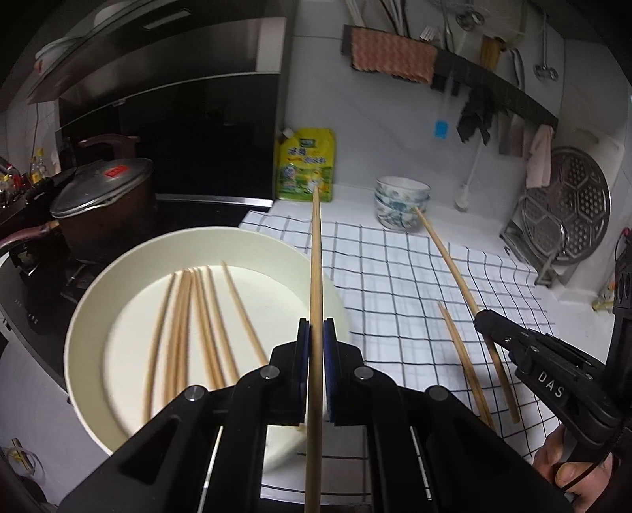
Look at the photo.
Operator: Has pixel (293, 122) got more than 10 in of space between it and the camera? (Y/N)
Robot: Y.
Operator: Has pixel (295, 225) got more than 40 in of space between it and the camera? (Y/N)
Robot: N.
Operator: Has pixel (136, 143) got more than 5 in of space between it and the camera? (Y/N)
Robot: Y.
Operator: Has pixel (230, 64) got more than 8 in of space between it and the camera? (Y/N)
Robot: Y.
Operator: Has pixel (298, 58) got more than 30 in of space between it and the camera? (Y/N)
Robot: N.
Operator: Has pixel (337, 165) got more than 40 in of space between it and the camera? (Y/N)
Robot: N.
